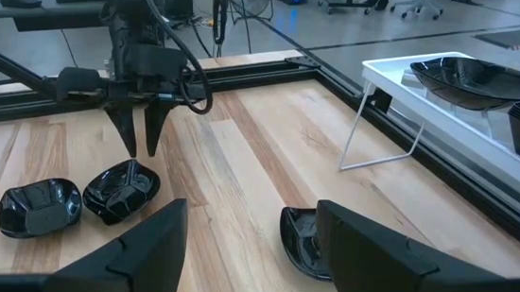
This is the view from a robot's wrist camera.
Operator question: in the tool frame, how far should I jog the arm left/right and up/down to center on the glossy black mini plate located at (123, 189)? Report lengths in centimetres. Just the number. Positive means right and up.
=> [-13.1, -10.8]
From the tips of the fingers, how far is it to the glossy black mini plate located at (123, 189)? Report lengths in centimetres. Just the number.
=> 29.2
